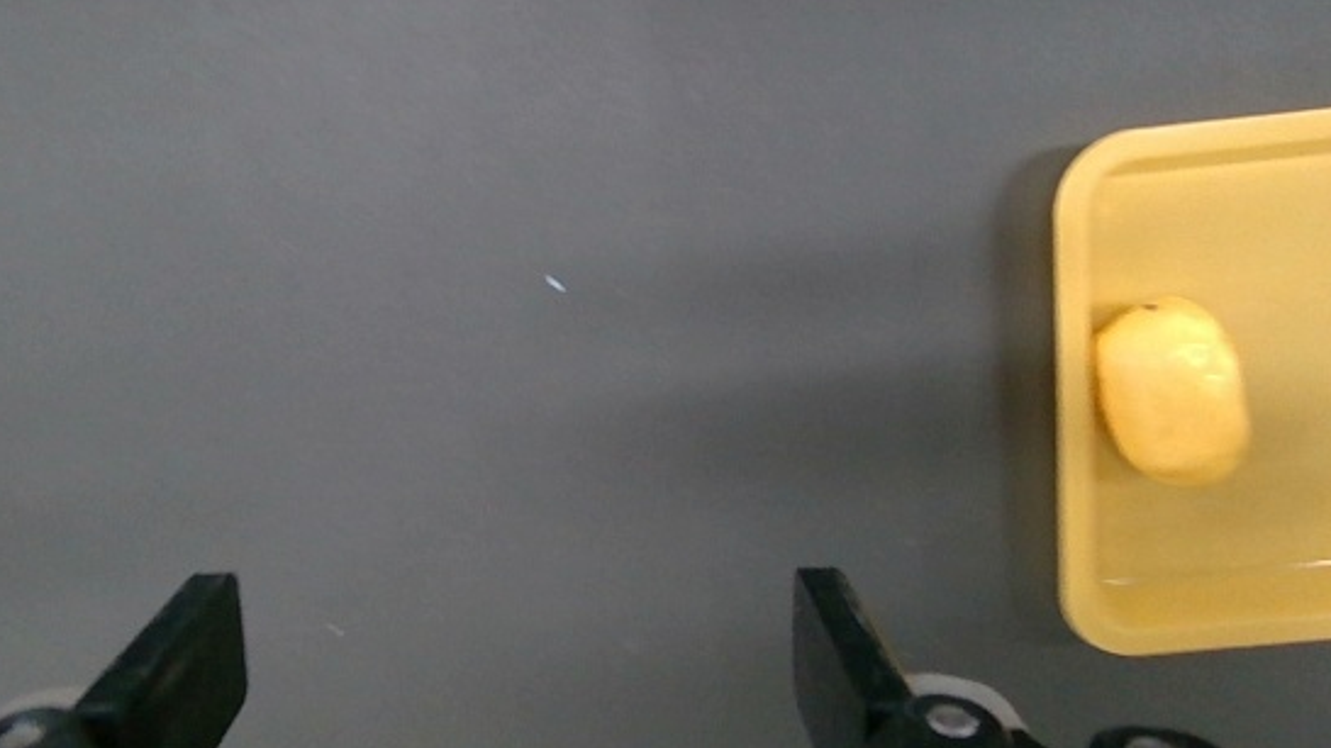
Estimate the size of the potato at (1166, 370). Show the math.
Physical span ≈ 8.6 cm
Edges: (1154, 301), (1187, 484)
Span in pixels = √((1187 - 1154)² + (484 - 301)²) = 186 px
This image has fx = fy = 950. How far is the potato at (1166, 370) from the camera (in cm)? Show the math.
Distance from the camera = focal length × physical span / span in pixels = 950 × 8.6 / 186 = 43.9 cm
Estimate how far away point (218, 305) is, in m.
0.479
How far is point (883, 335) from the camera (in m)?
0.473
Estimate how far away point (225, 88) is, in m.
0.460
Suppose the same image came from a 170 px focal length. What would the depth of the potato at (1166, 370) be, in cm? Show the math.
Distance from the camera = focal length × physical span / span in pixels = 170 × 8.6 / 186 = 7.9 cm
